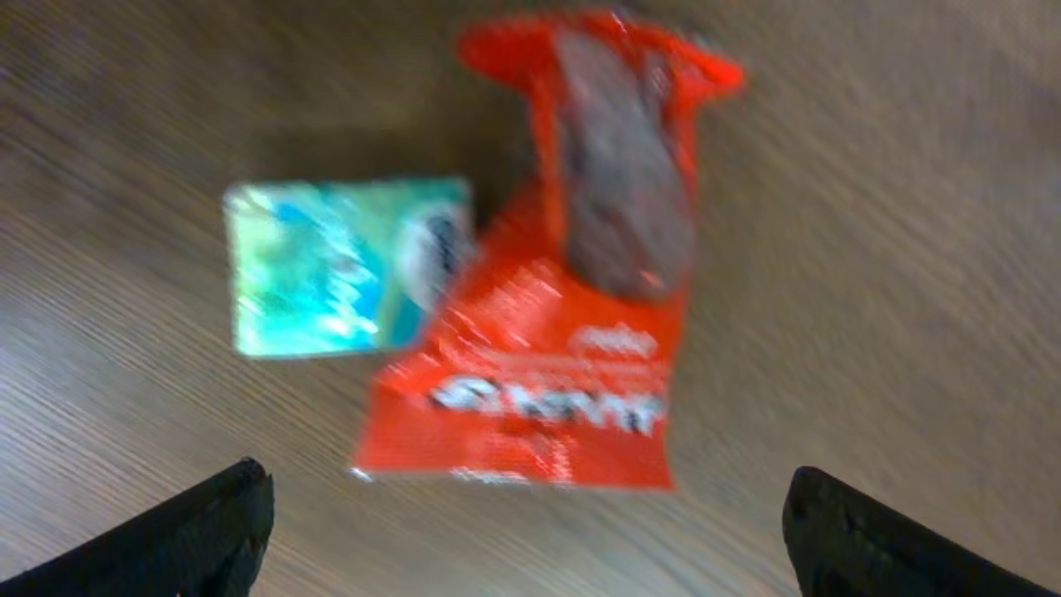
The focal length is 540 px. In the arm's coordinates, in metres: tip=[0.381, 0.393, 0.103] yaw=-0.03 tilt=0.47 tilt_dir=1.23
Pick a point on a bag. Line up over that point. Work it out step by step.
Bag: pixel (524, 398)
Going straight down, the gripper lands at: (492, 418)
Error right in the picture ~ 0.010 m
Error up in the picture ~ 0.005 m
Picture right, in the arm's axes = (cos(yaw), sin(yaw)) = (cos(-0.03), sin(-0.03)) = (1.000, -0.030)
Picture up, in the arm's axes = (-sin(yaw), cos(yaw)) = (0.030, 1.000)
Move = error right * picture right + error up * picture up = 0.010 * (1.000, -0.030) + 0.005 * (0.030, 1.000) = (0.010, 0.005) m
Goal = tip + move = (0.381, 0.393) + (0.010, 0.005) = (0.391, 0.398) m
Distance to move = sqrt(0.010**2 + 0.005**2) = 0.011 m
Lined up before the move (within 0.02 m)? 0.011 < 0.02, so yes
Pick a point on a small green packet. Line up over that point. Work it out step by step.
Small green packet: pixel (352, 249)
Going straight down, the gripper lands at: (492, 418)
Error right in the picture ~ -0.043 m
Error up in the picture ~ 0.051 m
Picture right, in the arm's axes = (cos(yaw), sin(yaw)) = (cos(-0.03), sin(-0.03)) = (1.000, -0.030)
Picture up, in the arm's axes = (-sin(yaw), cos(yaw)) = (0.030, 1.000)
Move = error right * picture right + error up * picture up = -0.043 * (1.000, -0.030) + 0.051 * (0.030, 1.000) = (-0.041, 0.052) m
Goal = tip + move = (0.381, 0.393) + (-0.041, 0.052) = (0.340, 0.445) m
Distance to move = sqrt((-0.041)**2 + 0.052**2) = 0.066 m
Lined up before the move (within 0.02 m)? 0.066 >= 0.02, so no
